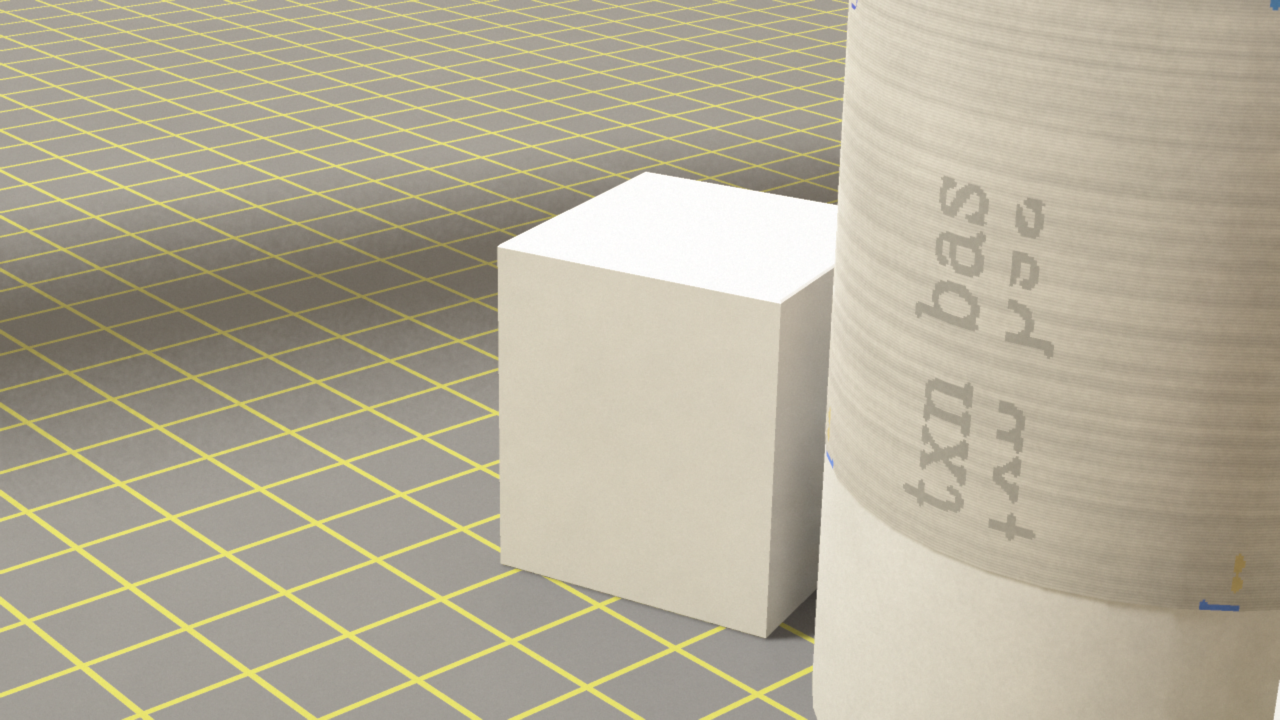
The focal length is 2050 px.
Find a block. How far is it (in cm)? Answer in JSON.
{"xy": [669, 398], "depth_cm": 31.0}
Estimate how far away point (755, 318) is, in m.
0.298
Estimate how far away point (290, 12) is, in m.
0.725
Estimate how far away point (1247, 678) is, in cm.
24.6
